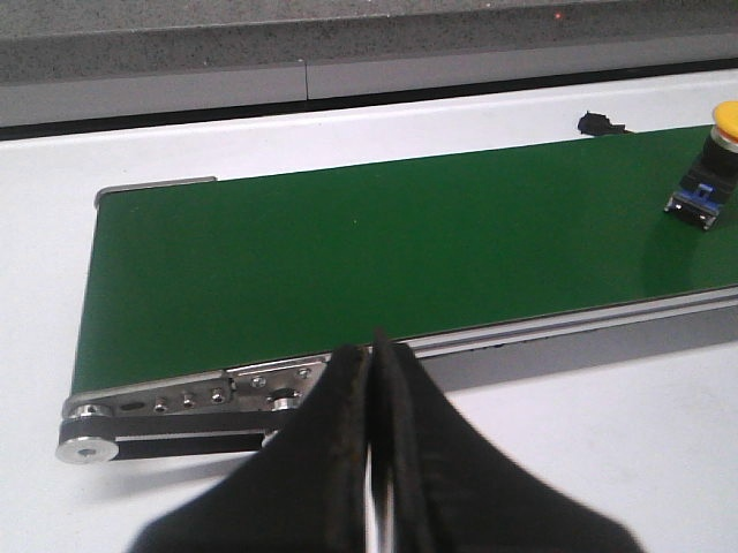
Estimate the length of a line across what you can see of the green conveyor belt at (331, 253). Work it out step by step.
Actual size ≈ 37.4 cm
Edges: (86, 294), (665, 199)
Size in the image = √((665 − 86)² + (294 − 199)²) = 587 px
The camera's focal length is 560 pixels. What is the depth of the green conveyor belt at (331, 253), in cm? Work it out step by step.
Distance = focal length × actual size ÷ size in the image = 560 × 37.4 ÷ 587 = 35.7 cm
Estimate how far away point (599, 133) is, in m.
0.547
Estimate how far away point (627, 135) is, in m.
0.437
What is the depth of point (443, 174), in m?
0.402
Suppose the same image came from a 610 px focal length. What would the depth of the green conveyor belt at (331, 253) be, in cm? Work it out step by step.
Distance = focal length × actual size ÷ size in the image = 610 × 37.4 ÷ 587 = 38.9 cm
